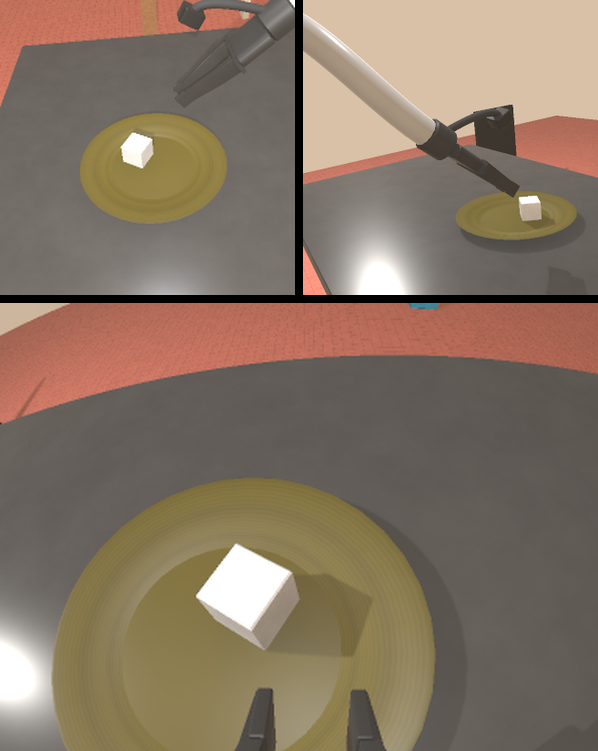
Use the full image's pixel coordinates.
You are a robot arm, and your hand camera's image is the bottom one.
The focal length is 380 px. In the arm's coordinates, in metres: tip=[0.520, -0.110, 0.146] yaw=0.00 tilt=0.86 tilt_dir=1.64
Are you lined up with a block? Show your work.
Block: pixel (249, 596)
Going straight down, the gripper lands at: (325, 734)
Offset right in the image ≈ -0.040 m
Offset up in the image ≈ 0.072 m
Image right, in the arm's axes = (cos(yaw), sin(yaw)) = (cos(0.00), sin(0.00)) = (1.000, 0.000)
Image up, in the arm's axes = (-sin(yaw), cos(yaw)) = (0.000, 1.000)
Move = offset right * image right + offset up * image up = -0.040 * (1.000, 0.000) + 0.072 * (0.000, 1.000) = (-0.040, 0.072) m
Target = tip + move = (0.520, -0.110) + (-0.040, 0.072) = (0.480, -0.038) m
Length of the move = sqrt((-0.040)^2 + 0.072^2) = 0.082 m
Lined up (within 0.02 m)? 0.082 >= 0.02, so no
